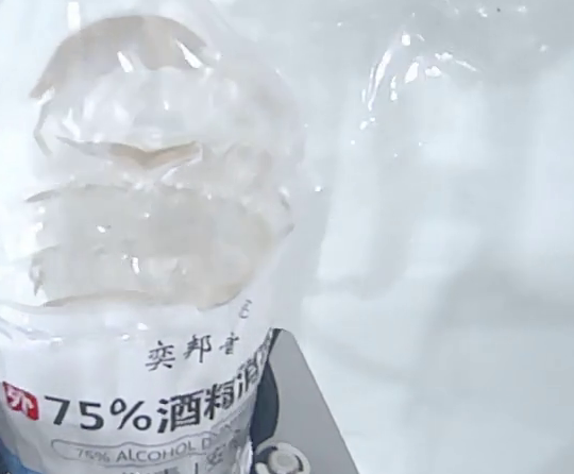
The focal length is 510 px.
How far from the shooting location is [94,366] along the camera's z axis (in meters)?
0.08

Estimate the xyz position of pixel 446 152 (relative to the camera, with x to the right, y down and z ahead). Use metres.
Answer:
(0.034, -0.018, 0.134)

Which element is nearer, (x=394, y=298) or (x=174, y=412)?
(x=174, y=412)

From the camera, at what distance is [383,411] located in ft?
0.56

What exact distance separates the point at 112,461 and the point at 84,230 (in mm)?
46

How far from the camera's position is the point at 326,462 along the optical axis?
0.10m

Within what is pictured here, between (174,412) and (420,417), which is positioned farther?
(420,417)

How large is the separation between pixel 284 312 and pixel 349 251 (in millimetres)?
26

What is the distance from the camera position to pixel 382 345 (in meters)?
0.16

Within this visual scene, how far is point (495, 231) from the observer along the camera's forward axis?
5.60 inches

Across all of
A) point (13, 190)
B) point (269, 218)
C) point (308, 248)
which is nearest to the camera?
point (13, 190)

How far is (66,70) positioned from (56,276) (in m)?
0.03

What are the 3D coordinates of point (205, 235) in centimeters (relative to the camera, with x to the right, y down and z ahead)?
(-1.2, -0.1, 7.8)

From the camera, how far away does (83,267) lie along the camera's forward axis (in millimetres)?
71

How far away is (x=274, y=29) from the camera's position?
4.83 inches

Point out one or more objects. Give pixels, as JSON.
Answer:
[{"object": "clear bottle", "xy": [106, 181]}]

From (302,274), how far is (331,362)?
3.3 centimetres

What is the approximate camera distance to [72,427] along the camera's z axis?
81 mm
